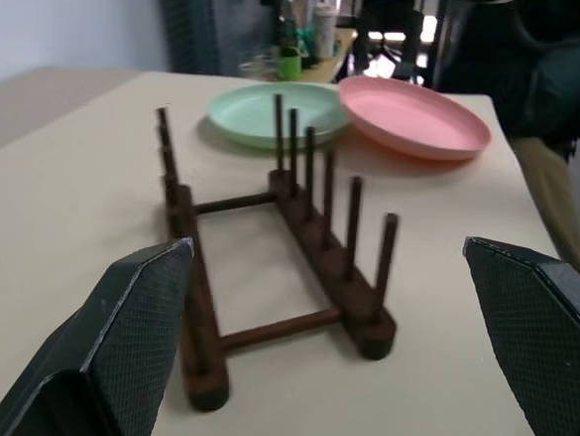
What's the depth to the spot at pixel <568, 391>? approx. 6.4 cm
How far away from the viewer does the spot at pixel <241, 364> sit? approx. 23.4 cm
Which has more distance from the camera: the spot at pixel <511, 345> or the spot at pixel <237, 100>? the spot at pixel <237, 100>
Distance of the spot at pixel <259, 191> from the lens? approx. 39.8 cm
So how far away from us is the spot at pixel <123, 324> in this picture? approx. 6.6 cm
